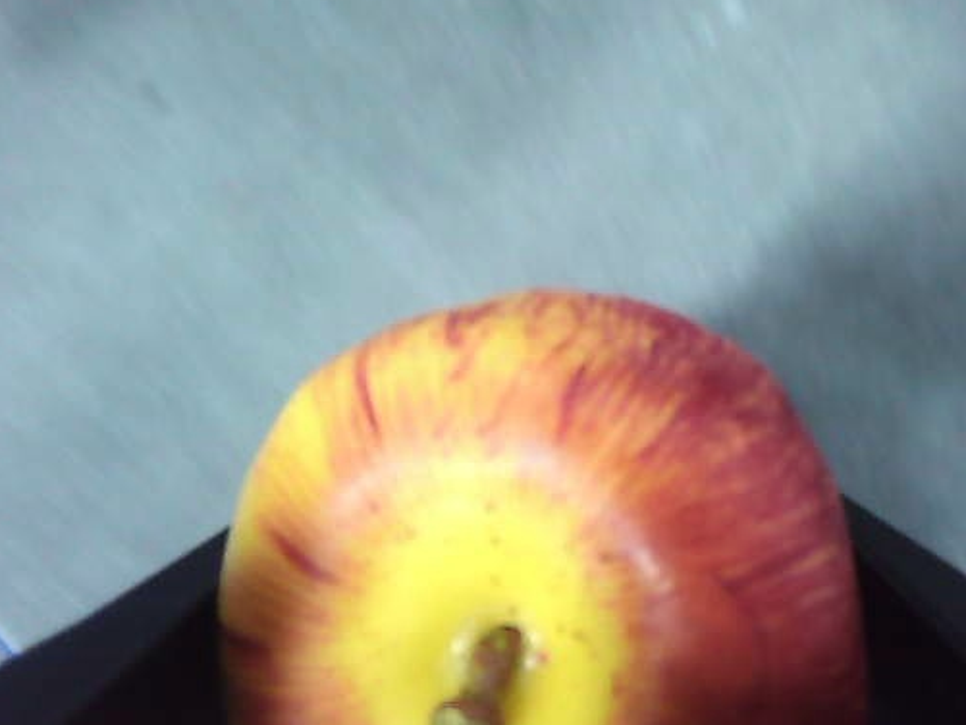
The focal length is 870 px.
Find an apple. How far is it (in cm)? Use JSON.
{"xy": [538, 538], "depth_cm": 7.4}
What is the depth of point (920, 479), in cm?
26.1
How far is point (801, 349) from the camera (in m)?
0.27
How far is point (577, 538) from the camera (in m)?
0.07
